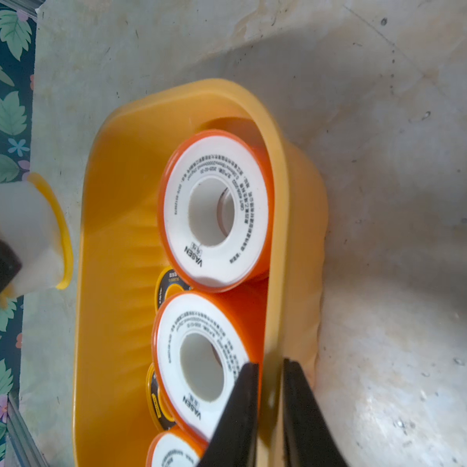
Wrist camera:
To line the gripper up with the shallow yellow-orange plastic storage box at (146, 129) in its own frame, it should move 6.5 cm to the left and 6.9 cm up.
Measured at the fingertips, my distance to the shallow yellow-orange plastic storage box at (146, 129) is 13.2 cm.
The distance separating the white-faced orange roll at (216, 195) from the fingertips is 8.2 cm.
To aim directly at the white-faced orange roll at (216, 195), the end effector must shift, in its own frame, up.
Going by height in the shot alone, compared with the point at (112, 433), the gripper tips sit higher.
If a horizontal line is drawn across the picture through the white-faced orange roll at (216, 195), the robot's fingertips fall below it.
